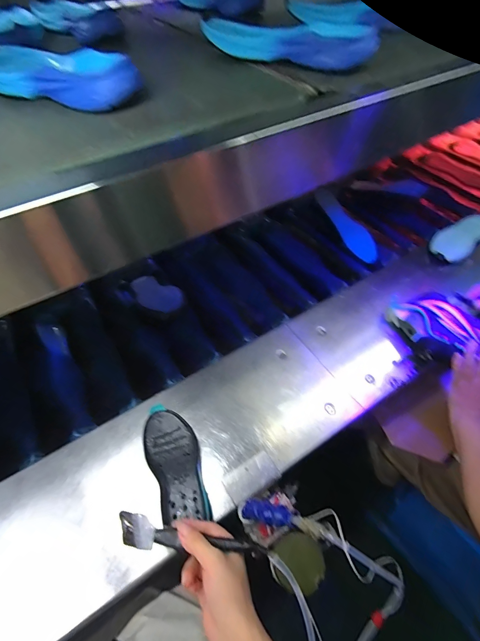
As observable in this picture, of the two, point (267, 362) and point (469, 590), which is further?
point (469, 590)

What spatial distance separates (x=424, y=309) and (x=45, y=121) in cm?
71.1

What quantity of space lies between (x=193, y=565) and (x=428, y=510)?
1.036 meters

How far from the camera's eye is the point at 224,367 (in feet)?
2.098

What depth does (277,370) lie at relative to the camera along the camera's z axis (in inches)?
26.09

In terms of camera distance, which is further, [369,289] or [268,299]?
[268,299]

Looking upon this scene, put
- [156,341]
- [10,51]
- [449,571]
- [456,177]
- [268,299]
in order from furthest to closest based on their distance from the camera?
[456,177] > [449,571] > [268,299] > [156,341] > [10,51]

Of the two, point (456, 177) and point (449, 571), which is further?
point (456, 177)

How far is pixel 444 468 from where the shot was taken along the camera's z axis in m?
0.663

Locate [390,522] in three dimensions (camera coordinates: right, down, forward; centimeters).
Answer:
(52.1, 69.8, 112.5)

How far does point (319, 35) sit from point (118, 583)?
32.92 inches

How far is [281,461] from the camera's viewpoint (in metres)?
0.552

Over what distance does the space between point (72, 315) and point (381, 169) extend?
118.1cm

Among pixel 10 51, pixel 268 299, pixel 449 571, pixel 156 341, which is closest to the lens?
pixel 10 51

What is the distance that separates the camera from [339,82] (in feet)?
1.521

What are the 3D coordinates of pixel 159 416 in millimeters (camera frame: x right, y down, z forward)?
(-141, 168, 568)

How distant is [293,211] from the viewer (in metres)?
1.054

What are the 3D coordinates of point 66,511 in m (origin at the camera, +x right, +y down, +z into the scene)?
(-0.269, 0.296, 0.503)

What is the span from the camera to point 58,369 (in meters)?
0.717

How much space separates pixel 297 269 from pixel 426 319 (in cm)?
34.1

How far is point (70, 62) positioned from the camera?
1.485ft

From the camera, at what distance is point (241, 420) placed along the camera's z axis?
23.26 inches

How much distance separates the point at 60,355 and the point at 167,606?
1.718ft
